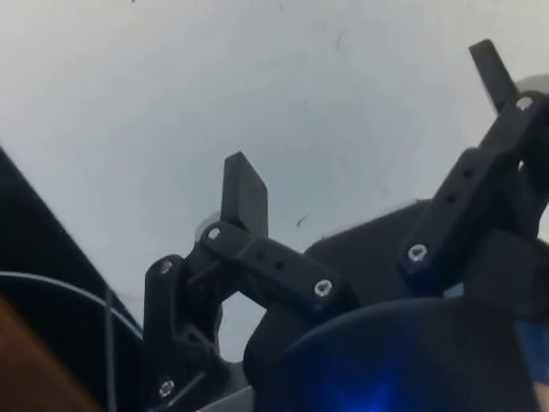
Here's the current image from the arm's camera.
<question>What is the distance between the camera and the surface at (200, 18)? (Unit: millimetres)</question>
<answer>About 452 mm</answer>
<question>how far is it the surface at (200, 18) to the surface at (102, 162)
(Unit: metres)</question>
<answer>About 0.173 m</answer>
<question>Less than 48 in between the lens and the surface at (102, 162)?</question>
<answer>Yes</answer>
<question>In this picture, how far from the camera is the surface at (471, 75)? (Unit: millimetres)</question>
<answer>About 441 mm</answer>
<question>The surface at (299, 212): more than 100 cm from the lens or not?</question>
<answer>No</answer>
